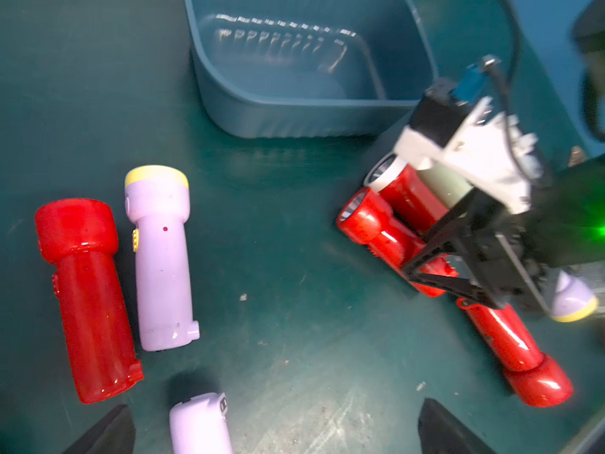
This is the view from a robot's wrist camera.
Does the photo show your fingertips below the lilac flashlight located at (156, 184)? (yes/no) Yes
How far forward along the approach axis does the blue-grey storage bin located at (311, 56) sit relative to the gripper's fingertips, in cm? 31.3 centimetres
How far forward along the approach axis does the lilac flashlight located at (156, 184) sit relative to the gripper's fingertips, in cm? 12.5 centimetres
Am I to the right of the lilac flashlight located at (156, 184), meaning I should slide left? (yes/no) Yes
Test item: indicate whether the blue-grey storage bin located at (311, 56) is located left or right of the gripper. Right
